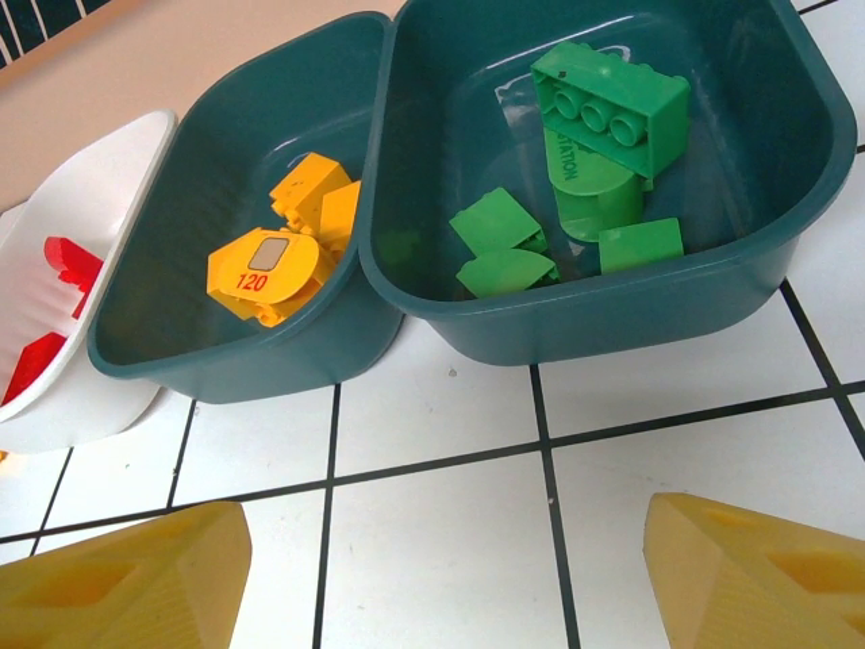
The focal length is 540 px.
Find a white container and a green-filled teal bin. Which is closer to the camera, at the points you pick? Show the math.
White container: pixel (88, 202), depth ~ 43.6 cm
Green-filled teal bin: pixel (457, 131), depth ~ 32.0 cm
Depths: 32.0 < 43.6
Closer: green-filled teal bin
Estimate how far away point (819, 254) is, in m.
0.202
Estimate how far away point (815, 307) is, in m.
0.193
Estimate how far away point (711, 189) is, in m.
0.232
